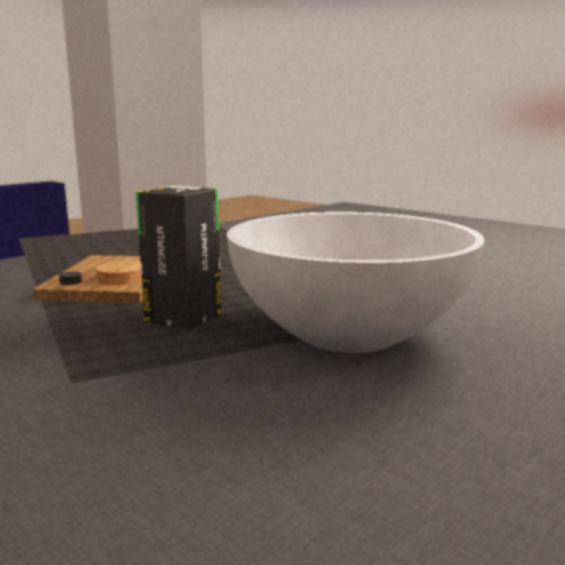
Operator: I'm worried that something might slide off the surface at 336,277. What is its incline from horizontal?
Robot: ~84 degrees.
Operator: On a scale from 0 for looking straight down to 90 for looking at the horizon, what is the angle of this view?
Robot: ~74 degrees.
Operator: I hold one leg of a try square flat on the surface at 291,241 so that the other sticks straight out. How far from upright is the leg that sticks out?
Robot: ~72 degrees.
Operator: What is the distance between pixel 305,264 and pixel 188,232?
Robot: ~12.0 centimetres.
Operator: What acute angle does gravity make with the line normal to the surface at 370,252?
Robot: ~64 degrees.
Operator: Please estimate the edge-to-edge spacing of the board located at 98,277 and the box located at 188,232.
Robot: ~3.4 centimetres.
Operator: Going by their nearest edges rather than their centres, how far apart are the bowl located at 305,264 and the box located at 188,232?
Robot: ~2.1 centimetres.
